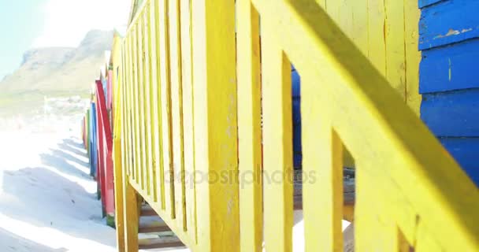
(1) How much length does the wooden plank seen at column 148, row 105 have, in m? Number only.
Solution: 0.88
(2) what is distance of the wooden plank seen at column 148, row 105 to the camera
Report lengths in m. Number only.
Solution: 3.13
